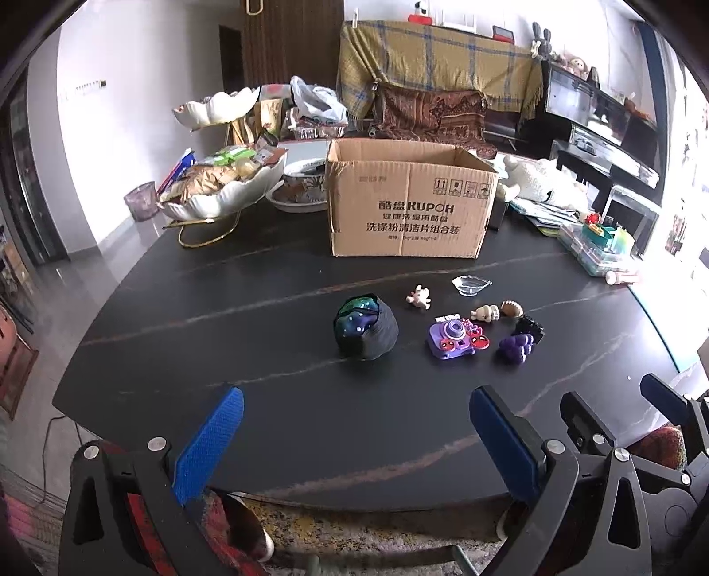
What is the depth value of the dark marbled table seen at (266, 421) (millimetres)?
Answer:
237mm
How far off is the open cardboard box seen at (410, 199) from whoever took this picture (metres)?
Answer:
0.340m
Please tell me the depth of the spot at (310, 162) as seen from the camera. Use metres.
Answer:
0.592m
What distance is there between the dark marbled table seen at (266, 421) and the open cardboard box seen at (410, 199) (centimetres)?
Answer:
31.6cm
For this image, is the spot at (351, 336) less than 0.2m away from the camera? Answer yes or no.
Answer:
no
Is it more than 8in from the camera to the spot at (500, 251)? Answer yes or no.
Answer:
yes
